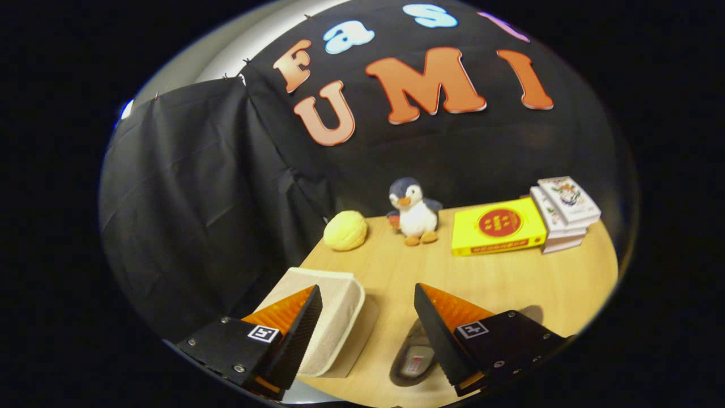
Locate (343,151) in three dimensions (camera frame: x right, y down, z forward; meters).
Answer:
(-0.109, -0.313, 0.796)

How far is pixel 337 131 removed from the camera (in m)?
0.74

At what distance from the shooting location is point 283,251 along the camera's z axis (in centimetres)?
104.9

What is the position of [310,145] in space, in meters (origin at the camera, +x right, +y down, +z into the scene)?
(-0.291, -0.384, 0.867)

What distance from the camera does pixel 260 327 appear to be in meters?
0.07

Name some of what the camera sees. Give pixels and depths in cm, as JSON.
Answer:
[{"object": "yellow ball", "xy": [345, 229], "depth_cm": 63.0}, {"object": "table", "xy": [509, 283], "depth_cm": 31.0}, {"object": "toy penguin", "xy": [413, 212], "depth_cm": 55.4}, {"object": "storage box", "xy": [334, 317], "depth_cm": 25.0}, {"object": "yellow box", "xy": [499, 226], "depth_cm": 41.8}]

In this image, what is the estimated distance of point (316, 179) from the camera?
1018 mm

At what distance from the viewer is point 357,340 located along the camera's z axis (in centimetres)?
29.9

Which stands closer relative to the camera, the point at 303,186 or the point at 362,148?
the point at 362,148

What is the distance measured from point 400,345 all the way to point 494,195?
649 mm

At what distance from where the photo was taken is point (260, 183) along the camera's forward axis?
2.991 ft

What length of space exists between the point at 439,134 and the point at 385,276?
1.845 feet

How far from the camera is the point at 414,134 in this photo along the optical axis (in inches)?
23.97

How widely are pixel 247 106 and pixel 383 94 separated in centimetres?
88.3

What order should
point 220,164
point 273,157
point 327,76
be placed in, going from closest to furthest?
point 327,76
point 220,164
point 273,157

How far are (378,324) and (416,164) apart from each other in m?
0.63

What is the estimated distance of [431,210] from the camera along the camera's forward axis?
547 millimetres

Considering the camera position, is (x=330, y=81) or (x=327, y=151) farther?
(x=327, y=151)
